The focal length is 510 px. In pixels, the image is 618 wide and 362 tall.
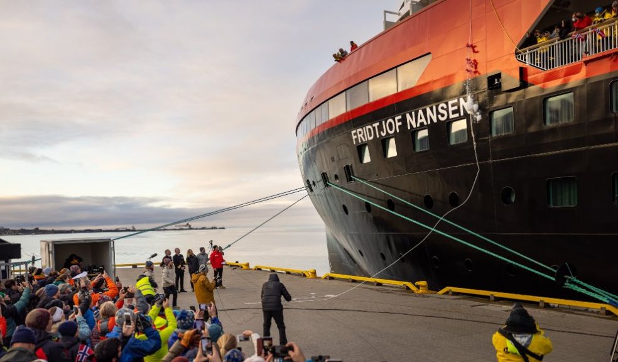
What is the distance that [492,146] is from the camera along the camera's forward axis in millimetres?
11711

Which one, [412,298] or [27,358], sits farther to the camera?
[412,298]

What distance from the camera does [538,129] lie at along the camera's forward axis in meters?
10.9

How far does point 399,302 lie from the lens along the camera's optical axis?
13219 millimetres

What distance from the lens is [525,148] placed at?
11086 millimetres

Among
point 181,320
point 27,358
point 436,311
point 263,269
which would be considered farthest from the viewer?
point 263,269

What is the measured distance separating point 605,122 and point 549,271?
11.2 ft

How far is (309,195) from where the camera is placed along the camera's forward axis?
2284 cm

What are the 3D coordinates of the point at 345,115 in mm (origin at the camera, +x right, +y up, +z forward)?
(1175, 2079, 16203)

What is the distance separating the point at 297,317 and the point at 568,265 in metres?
6.10

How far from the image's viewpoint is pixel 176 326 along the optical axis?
19.0 ft

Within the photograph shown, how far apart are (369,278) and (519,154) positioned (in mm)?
7509

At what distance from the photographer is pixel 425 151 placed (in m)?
13.3

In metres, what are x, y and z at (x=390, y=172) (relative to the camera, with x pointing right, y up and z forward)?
(2.35, 0.24, 14.55)

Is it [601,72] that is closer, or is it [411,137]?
[601,72]

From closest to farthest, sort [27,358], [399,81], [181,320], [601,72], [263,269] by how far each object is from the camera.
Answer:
[27,358] → [181,320] → [601,72] → [399,81] → [263,269]

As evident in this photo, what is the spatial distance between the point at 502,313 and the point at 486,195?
2712 millimetres

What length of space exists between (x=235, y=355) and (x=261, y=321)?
767cm

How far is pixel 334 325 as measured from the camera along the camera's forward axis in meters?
10.8

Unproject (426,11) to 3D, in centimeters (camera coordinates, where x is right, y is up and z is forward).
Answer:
(310, 445, 1333)

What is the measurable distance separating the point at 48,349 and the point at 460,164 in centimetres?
1006

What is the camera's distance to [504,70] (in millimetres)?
11414

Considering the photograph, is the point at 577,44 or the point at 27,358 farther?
the point at 577,44
